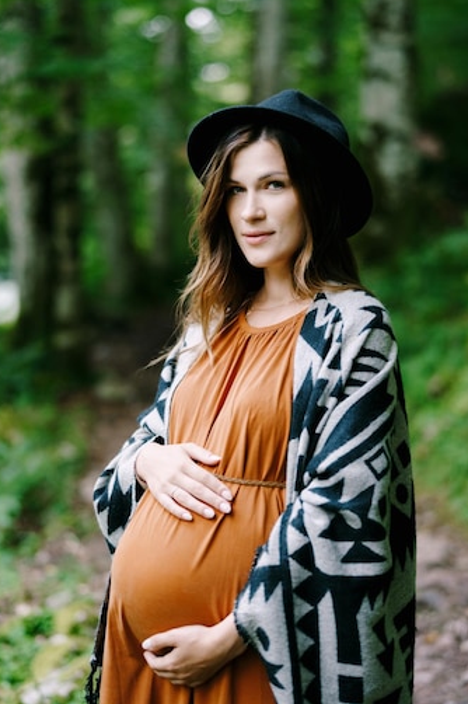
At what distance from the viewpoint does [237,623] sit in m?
1.83

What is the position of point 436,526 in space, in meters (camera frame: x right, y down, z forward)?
(1.36, 1.17, 5.16)

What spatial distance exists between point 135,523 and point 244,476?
394 mm

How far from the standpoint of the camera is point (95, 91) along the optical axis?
937cm

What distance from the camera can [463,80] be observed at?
14.0 meters

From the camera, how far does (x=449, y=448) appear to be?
18.6ft

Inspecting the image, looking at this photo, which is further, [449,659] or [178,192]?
[178,192]

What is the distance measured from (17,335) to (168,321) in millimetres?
3954

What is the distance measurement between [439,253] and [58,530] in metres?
5.13

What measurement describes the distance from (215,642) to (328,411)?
62 cm

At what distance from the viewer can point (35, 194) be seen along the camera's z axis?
913cm

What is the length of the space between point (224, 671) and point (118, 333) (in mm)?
11138

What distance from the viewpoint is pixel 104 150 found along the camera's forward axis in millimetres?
14254

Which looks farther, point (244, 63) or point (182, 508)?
point (244, 63)

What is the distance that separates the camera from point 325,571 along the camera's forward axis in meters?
1.82

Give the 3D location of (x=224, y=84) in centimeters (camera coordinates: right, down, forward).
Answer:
(-25, -745, 2118)

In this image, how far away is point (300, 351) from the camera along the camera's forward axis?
197cm

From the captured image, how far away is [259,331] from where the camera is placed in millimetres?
2186

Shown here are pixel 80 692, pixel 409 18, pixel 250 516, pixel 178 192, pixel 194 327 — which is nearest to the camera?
pixel 250 516

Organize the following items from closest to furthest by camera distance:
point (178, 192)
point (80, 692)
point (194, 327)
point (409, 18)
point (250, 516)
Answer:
point (250, 516), point (194, 327), point (80, 692), point (409, 18), point (178, 192)

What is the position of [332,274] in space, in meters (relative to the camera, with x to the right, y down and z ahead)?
(0.28, -0.22, 2.15)

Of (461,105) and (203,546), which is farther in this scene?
(461,105)

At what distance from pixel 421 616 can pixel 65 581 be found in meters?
2.20
